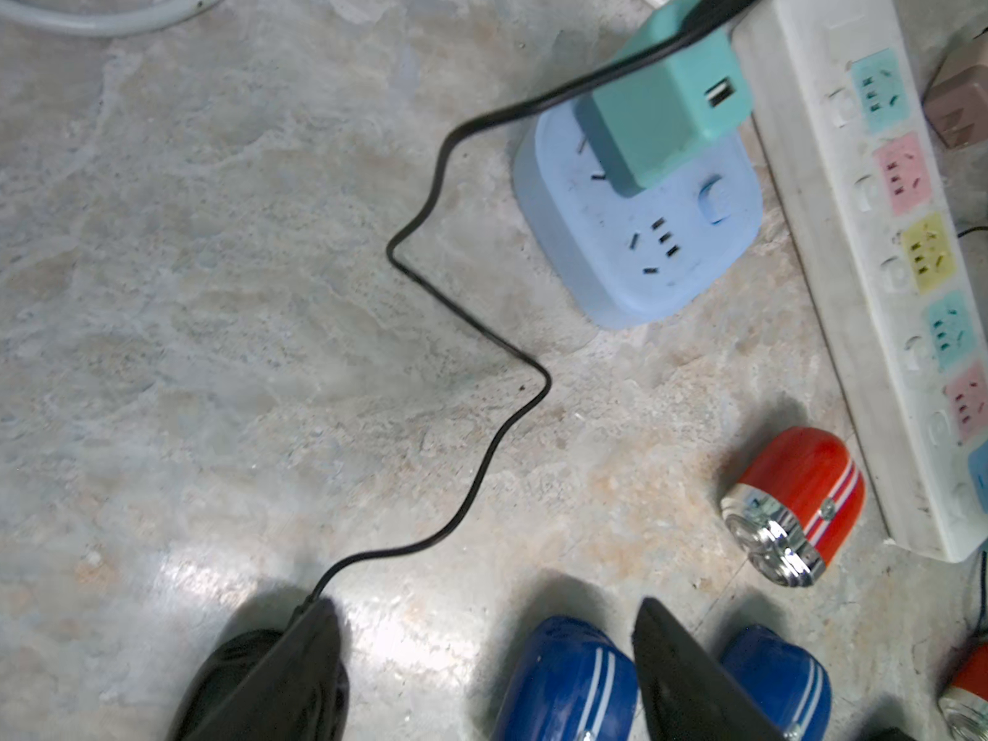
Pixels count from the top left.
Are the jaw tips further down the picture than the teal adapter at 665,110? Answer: Yes.
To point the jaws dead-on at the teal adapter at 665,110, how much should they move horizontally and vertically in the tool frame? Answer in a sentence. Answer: The sideways and vertical offset from the gripper's axis to the teal adapter at 665,110 is 0.056m right and 0.099m up.
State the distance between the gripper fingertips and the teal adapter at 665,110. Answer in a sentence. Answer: The teal adapter at 665,110 lies roughly 0.145m from the fingertips.
